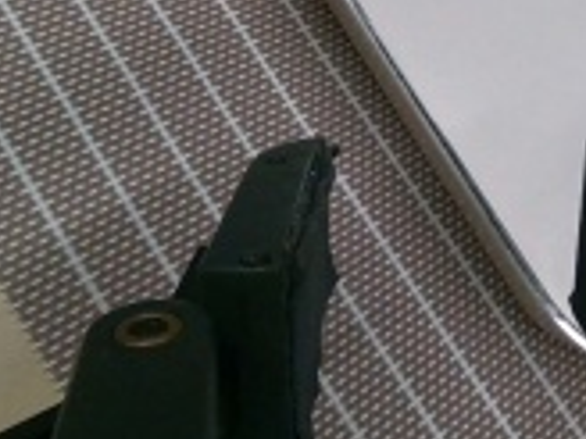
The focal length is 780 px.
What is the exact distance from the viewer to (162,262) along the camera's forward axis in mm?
145

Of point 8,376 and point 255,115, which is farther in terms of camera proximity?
point 255,115

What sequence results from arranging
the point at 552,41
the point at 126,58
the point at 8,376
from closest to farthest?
the point at 8,376 → the point at 126,58 → the point at 552,41

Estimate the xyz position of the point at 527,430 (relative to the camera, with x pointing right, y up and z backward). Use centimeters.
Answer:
(4.6, -4.2, -15.1)

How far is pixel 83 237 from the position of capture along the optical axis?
0.470 feet

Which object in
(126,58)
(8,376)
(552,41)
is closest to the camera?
(8,376)

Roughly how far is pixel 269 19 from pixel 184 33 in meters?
0.019

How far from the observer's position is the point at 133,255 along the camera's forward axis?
145 mm

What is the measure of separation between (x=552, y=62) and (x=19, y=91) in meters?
0.118

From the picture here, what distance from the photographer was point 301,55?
16.5 cm

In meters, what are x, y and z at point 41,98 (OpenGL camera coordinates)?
(-0.046, 0.023, -0.149)

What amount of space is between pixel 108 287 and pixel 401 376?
56 millimetres

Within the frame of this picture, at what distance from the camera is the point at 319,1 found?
170 mm

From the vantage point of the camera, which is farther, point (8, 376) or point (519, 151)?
point (519, 151)

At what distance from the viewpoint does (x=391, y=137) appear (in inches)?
6.46

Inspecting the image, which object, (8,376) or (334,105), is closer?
(8,376)

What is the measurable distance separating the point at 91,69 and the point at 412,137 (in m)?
0.066

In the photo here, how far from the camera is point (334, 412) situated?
14.4 cm

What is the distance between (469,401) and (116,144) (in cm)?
8.4

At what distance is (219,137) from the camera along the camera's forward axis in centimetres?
15.5

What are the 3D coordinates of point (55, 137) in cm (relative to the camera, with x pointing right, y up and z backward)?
(-4.3, 1.5, -14.8)

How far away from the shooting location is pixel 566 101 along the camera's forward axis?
17.8 centimetres
